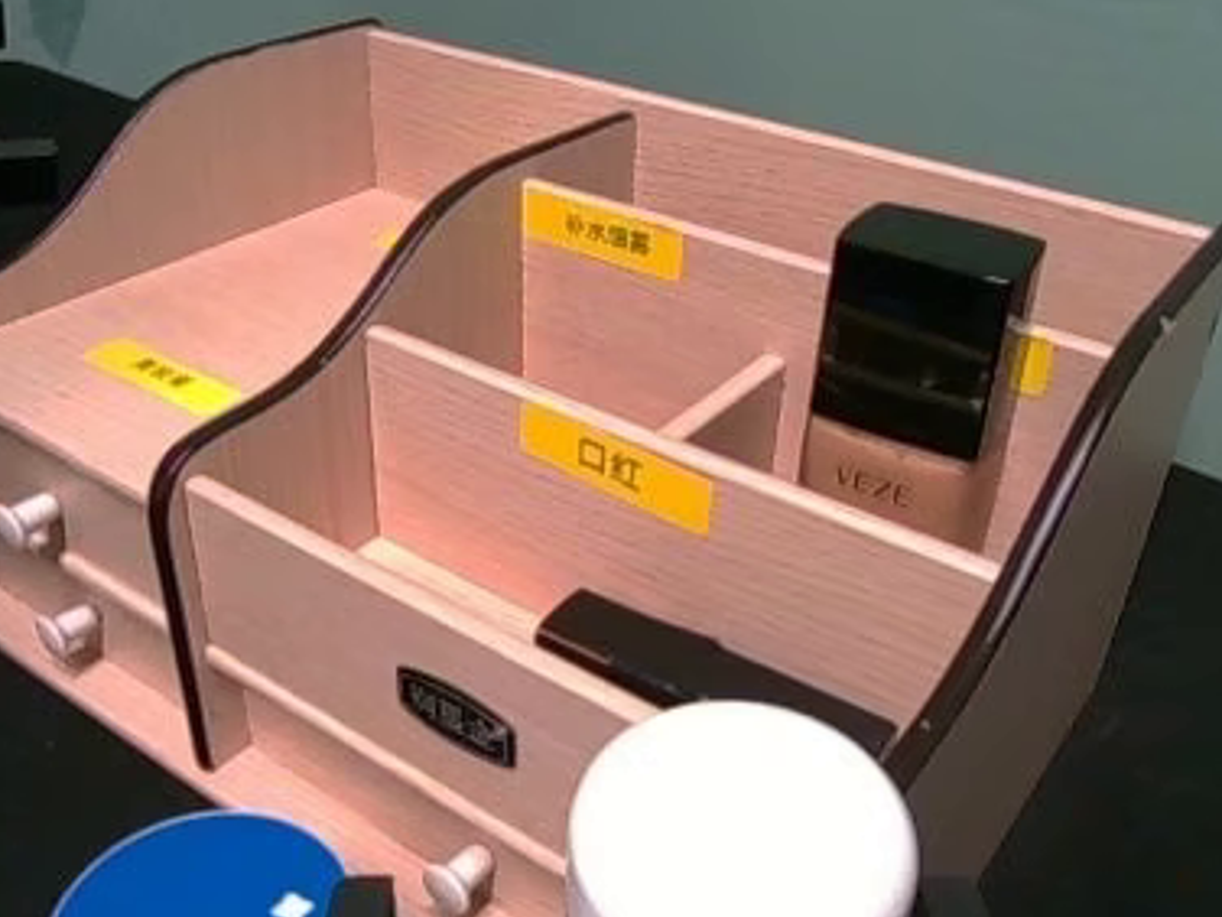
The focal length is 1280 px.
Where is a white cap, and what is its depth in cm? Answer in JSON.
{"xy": [739, 840], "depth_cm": 12.6}
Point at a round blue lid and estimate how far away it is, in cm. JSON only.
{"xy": [196, 915], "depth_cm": 22.4}
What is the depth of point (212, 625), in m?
0.29
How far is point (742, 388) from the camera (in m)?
0.30
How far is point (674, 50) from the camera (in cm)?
54.4
